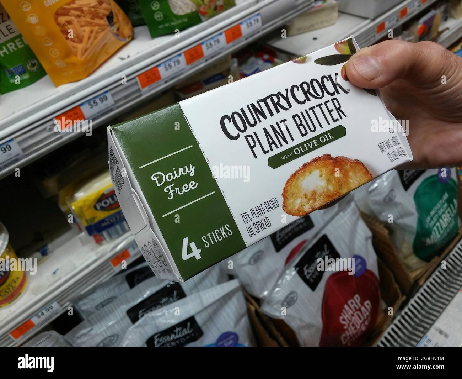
camera-nearest of the sharp cheddar cheese bag located at [331, 286] and the spot at [436, 212]: sharp cheddar cheese bag located at [331, 286]
the bag of shredded cheese located at [138, 307] z-depth (centimeters): 43.5
more distant: the spot at [20, 184] or the spot at [159, 220]: spot at [20, 184]
true distance the carton of plant butter located at [249, 159] to the sharp cheddar cheese bag located at [331, 286] (centimeters): 24.4
how much farther the spot at [423, 284] is than the carton of plant butter located at [249, 159] (centimeters): 26.5
Euclidean the spot at [20, 184]–the bag of shredded cheese located at [138, 307] (centimeters): 16.3
distance between the spot at [159, 220] and the spot at [423, 284] (centimeters): 40.2
